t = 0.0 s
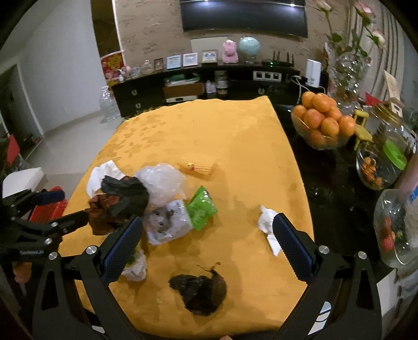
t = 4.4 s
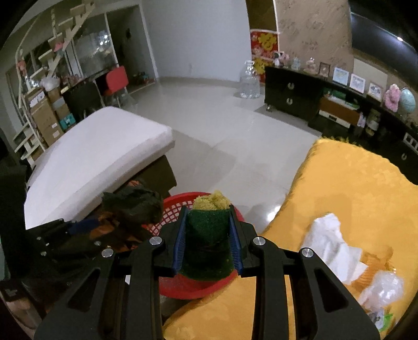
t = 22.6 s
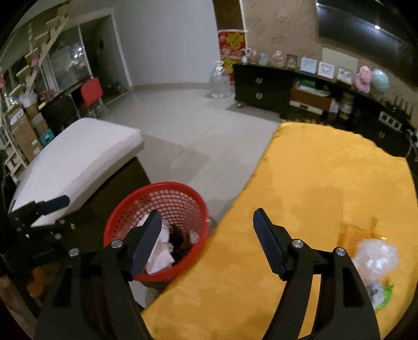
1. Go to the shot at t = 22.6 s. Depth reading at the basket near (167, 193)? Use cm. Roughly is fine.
34 cm
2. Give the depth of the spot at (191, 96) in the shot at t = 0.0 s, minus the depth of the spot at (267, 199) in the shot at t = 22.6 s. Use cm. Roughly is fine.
104 cm
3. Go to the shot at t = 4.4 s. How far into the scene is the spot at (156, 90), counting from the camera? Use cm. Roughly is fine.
251 cm
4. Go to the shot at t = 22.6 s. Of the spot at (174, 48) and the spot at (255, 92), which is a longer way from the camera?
the spot at (174, 48)
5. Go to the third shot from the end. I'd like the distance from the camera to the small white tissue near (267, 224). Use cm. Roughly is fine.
21 cm
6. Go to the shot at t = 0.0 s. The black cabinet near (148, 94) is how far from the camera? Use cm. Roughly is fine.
127 cm
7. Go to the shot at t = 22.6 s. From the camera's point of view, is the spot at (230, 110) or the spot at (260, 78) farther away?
the spot at (230, 110)
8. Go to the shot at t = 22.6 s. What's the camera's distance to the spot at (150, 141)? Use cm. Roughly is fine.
125 cm
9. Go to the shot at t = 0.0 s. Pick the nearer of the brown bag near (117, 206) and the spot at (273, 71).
the brown bag near (117, 206)
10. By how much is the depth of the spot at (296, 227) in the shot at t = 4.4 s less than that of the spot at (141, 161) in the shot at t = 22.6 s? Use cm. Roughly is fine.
84 cm
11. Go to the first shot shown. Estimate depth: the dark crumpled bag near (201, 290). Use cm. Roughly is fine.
14 cm
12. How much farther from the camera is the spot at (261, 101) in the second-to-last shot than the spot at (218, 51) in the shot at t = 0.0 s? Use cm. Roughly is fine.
45 cm
